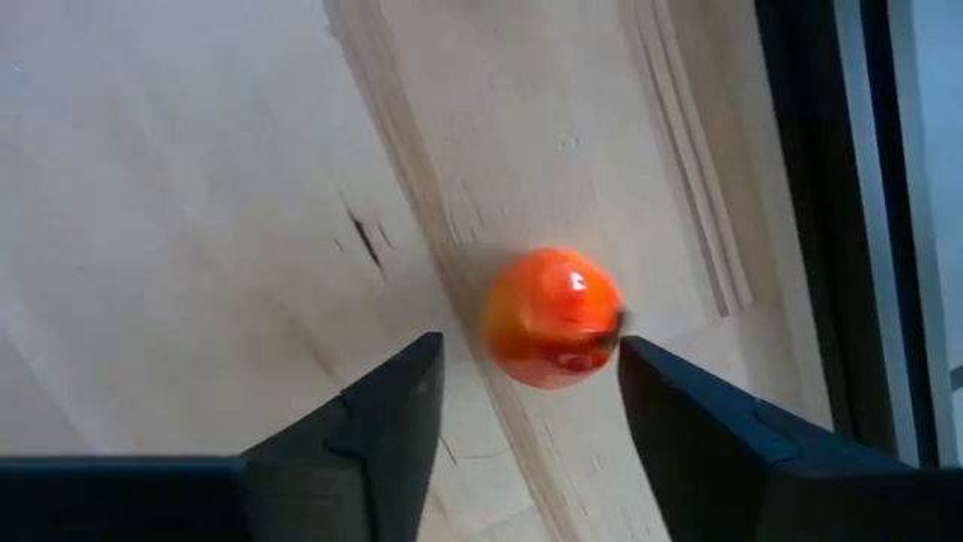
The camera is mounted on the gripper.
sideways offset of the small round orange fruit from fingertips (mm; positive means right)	+4
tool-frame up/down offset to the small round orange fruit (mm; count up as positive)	+11
